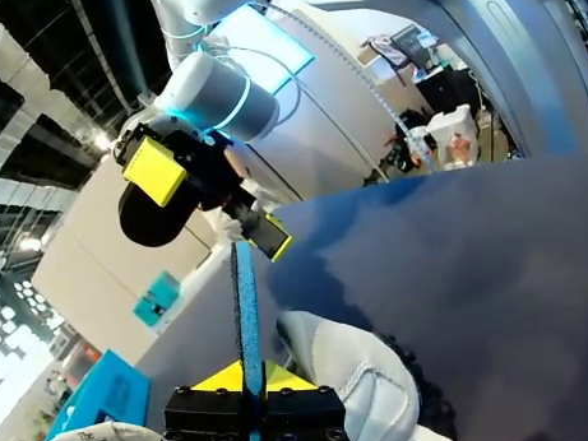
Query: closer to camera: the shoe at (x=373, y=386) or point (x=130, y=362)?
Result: The shoe at (x=373, y=386).
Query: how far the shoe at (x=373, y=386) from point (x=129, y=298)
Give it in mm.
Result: 2389 mm.
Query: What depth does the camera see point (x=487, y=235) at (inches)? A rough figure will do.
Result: 8 in.
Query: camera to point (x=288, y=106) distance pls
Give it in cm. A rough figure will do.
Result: 218 cm.
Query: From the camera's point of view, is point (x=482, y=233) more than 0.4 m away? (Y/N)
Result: N.
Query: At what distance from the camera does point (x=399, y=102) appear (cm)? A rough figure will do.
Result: 249 cm.
